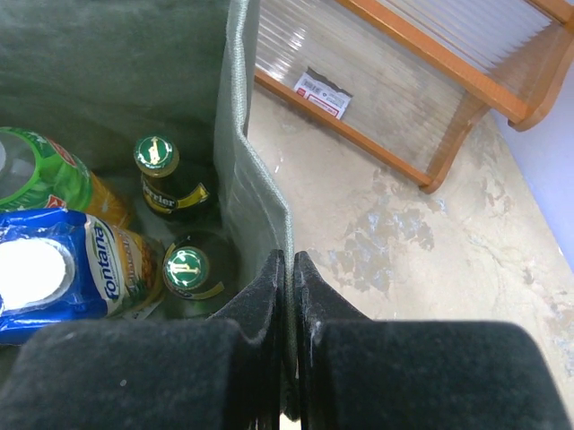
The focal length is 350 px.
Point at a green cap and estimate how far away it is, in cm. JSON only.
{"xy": [156, 154], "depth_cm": 23.1}
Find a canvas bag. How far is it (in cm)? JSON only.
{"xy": [99, 75], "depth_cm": 22.4}
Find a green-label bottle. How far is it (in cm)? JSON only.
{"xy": [180, 187], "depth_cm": 27.9}
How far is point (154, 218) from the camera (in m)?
0.396
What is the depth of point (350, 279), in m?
0.439
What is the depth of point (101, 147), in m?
0.312
